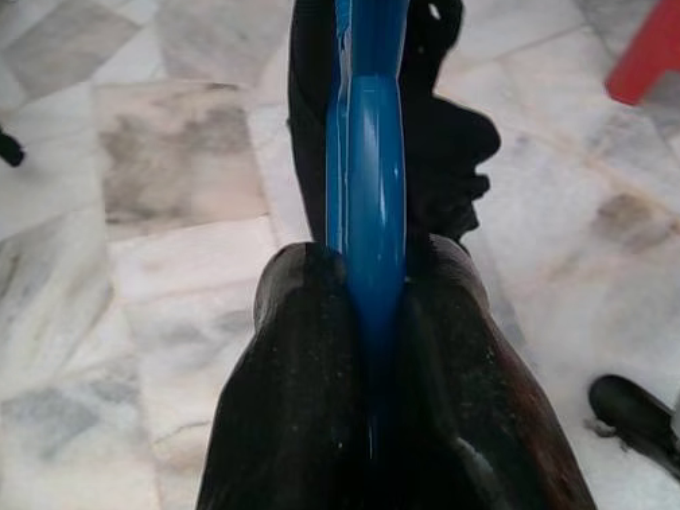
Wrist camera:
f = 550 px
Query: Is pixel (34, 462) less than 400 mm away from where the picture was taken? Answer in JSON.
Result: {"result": false}
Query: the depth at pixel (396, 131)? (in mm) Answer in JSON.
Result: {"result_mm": 83}
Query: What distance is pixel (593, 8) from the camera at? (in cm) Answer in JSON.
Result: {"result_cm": 92.6}
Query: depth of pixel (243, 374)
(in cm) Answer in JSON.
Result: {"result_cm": 6.2}
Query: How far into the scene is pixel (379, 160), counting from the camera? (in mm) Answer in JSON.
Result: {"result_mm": 80}
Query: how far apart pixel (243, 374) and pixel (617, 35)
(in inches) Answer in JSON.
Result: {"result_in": 40.8}
